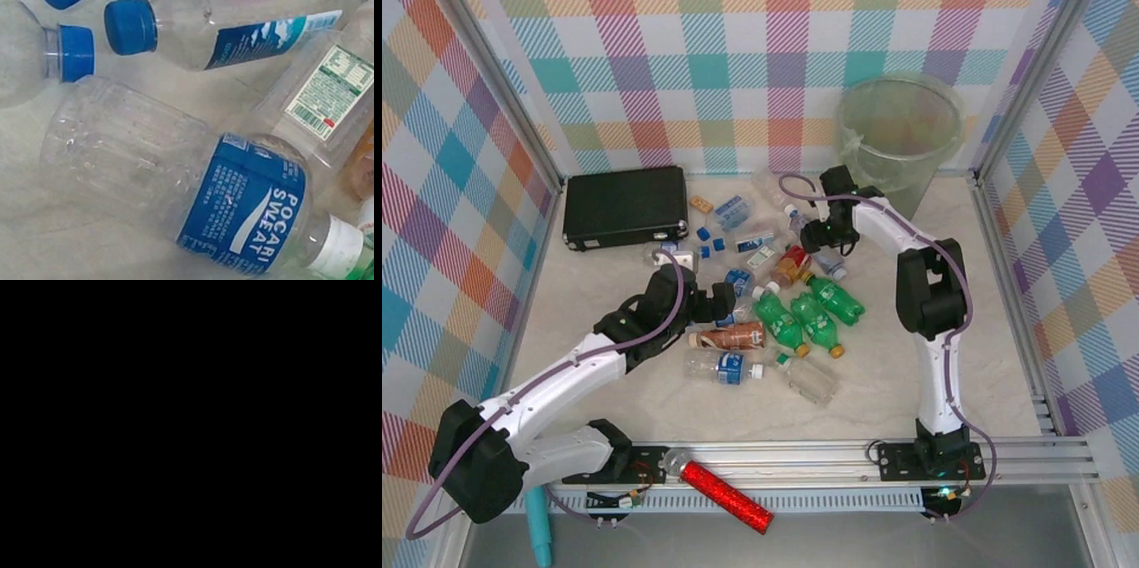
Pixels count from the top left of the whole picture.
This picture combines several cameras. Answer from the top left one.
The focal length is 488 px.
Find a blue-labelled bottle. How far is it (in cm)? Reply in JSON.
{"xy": [247, 209], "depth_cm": 22.0}
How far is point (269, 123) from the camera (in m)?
0.248
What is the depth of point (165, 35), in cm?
28.3
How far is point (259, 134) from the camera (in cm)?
24.8
